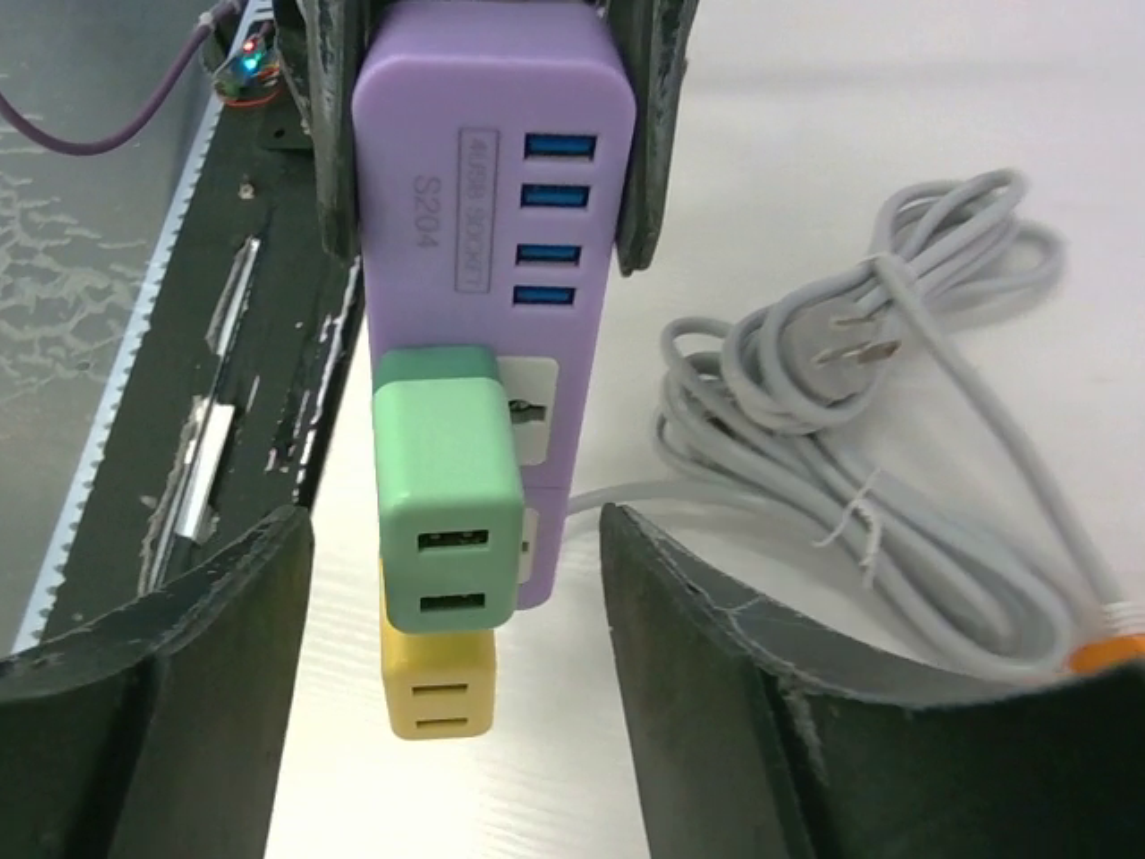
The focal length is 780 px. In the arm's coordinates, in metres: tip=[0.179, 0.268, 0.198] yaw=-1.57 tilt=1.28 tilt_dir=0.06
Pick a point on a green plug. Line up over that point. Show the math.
Green plug: pixel (446, 480)
Spot straight below the gripper: (453, 518)
Error right in the image ≈ 0.001 m
Error up in the image ≈ 0.003 m
Image right, in the arm's axes = (cos(yaw), sin(yaw)) = (cos(-1.57), sin(-1.57)) = (0.001, -1.000)
Image up, in the arm's axes = (-sin(yaw), cos(yaw)) = (1.000, 0.001)
Move = error right · image right + error up · image up = 0.001 · (0.001, -1.000) + 0.003 · (1.000, 0.001) = (0.003, -0.001) m
New position = tip + move = (0.179, 0.268) + (0.003, -0.001) = (0.182, 0.267) m
Length of the move = √(0.003² + (-0.001)²) = 0.003 m
Lined up already (within 0.02 m)? 0.003 < 0.02, so yes
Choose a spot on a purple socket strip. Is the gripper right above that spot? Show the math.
Purple socket strip: pixel (494, 161)
Spot straight below the gripper: (453, 518)
Error right in the image ≈ 0.013 m
Error up in the image ≈ 0.056 m
Image right, in the arm's axes = (cos(yaw), sin(yaw)) = (cos(-1.57), sin(-1.57)) = (0.001, -1.000)
Image up, in the arm's axes = (-sin(yaw), cos(yaw)) = (1.000, 0.001)
Move = error right · image right + error up · image up = 0.013 · (0.001, -1.000) + 0.056 · (1.000, 0.001) = (0.056, -0.013) m
New position = tip + move = (0.179, 0.268) + (0.056, -0.013) = (0.235, 0.255) m
Length of the move = √(0.056² + (-0.013)²) = 0.057 m
Lined up (within 0.02 m)? 0.057 ≥ 0.02, so no
